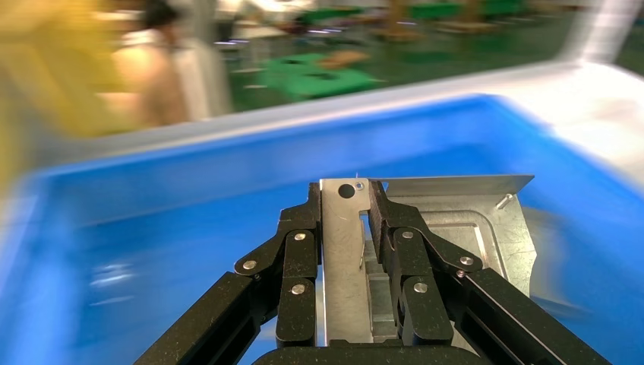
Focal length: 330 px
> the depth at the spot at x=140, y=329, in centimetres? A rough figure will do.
About 27 cm
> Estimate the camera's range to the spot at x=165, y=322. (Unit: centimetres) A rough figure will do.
About 28 cm
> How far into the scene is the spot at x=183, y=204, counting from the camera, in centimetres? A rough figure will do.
About 38 cm
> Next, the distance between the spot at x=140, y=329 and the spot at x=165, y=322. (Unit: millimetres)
About 20 mm
